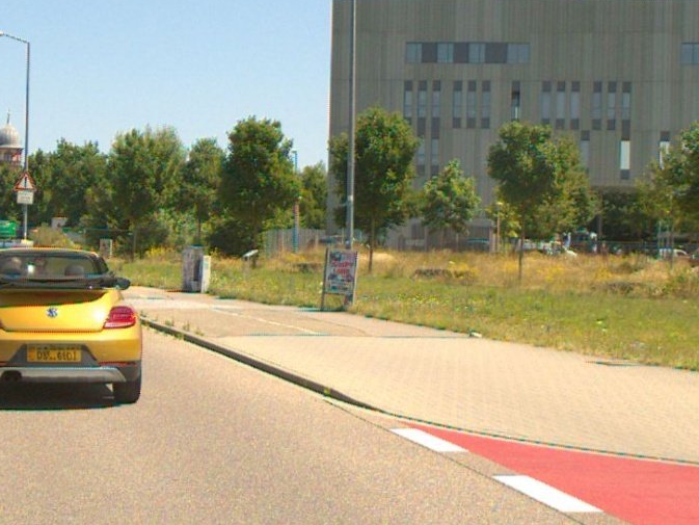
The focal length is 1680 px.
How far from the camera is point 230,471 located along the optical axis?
1160 cm

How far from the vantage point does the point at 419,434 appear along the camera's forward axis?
14.1 meters

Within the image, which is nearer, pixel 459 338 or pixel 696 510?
pixel 696 510

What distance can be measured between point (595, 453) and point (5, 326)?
5.34 m

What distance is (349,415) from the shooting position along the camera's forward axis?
609 inches

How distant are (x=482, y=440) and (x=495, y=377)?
491cm

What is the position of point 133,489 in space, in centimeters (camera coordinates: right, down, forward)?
(-139, 140, 1080)

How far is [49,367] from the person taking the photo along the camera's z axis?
1475 centimetres

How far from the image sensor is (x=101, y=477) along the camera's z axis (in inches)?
446

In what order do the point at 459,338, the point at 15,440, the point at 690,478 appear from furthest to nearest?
the point at 459,338 → the point at 15,440 → the point at 690,478

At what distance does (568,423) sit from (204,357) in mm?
8433

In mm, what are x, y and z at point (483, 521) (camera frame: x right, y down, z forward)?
(756, 1414, 9800)

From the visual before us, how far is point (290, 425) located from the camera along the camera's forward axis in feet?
47.8

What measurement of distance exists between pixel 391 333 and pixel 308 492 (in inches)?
644

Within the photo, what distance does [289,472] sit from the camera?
1160 centimetres

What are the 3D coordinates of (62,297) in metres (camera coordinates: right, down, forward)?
(-2.62, 0.31, 15.19)

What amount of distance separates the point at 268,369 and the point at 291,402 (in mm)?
3860

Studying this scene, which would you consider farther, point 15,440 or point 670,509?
point 15,440

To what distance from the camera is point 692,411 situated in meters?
15.6

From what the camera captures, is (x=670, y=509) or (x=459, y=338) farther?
(x=459, y=338)

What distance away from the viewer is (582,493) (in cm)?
1091

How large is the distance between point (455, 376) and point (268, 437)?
17.2 feet

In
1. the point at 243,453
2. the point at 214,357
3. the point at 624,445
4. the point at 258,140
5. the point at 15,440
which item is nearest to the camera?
the point at 243,453
